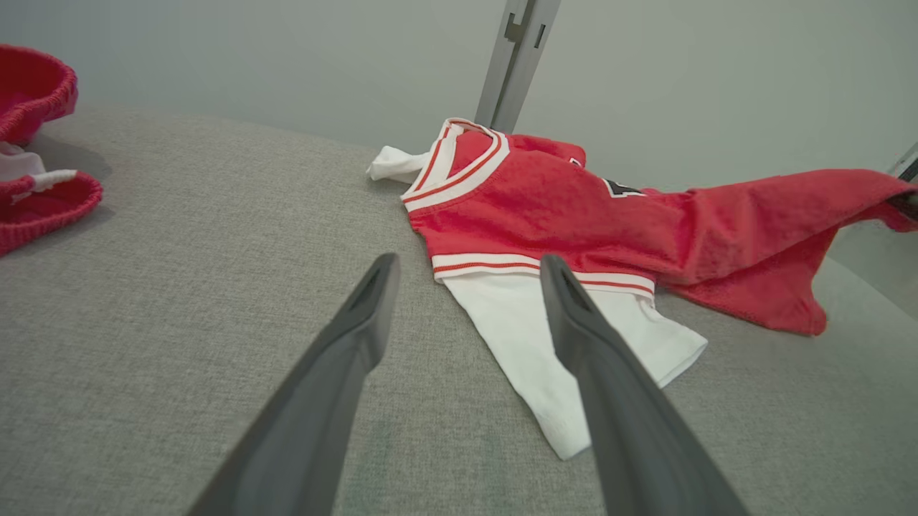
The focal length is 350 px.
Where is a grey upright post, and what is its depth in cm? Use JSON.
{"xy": [513, 57], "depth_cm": 58.9}
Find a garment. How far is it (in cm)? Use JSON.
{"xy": [574, 215], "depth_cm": 24.6}
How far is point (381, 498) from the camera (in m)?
0.132
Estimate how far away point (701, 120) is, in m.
0.675
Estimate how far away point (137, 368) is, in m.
0.142
